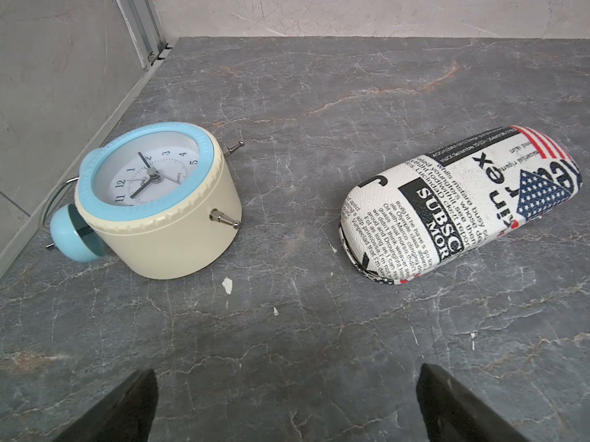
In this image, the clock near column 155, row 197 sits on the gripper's left.
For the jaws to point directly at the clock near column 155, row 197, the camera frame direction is up.
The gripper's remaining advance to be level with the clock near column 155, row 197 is 7.8 centimetres.
